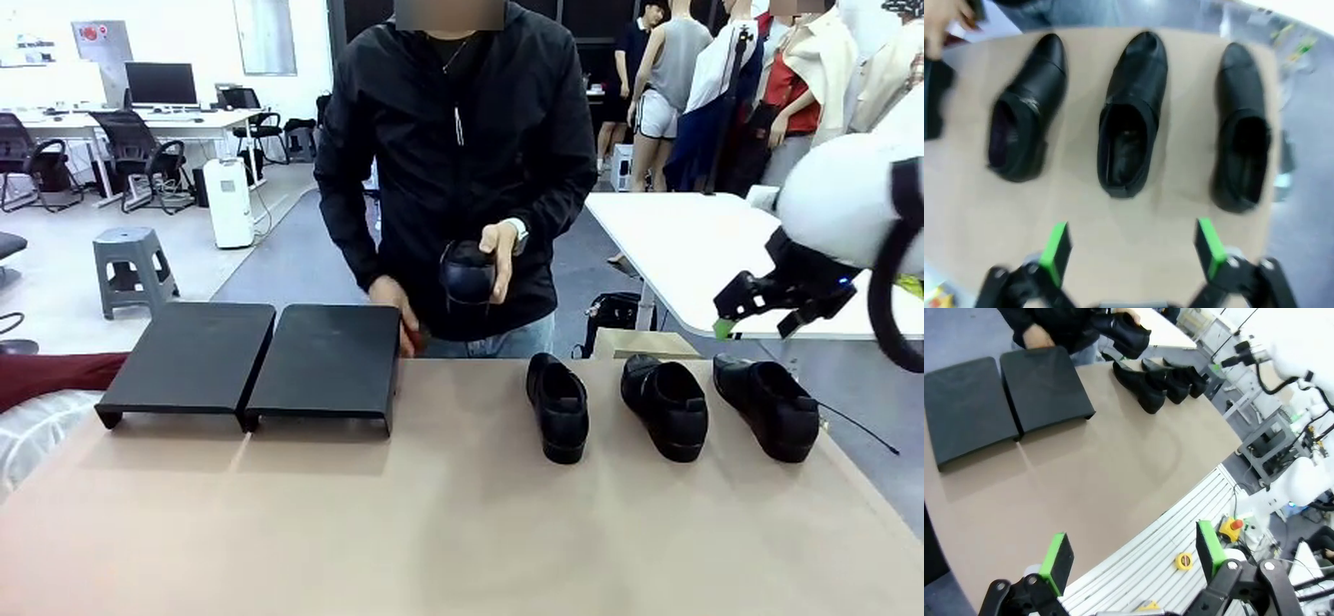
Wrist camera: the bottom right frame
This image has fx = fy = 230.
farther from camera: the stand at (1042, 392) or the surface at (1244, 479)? surface at (1244, 479)
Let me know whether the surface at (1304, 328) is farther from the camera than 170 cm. Yes.
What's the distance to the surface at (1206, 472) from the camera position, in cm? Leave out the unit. 81.6
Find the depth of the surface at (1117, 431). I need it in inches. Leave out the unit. 28.5
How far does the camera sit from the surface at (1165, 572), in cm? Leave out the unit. 70.1
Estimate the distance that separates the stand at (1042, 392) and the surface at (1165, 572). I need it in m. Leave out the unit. 0.658
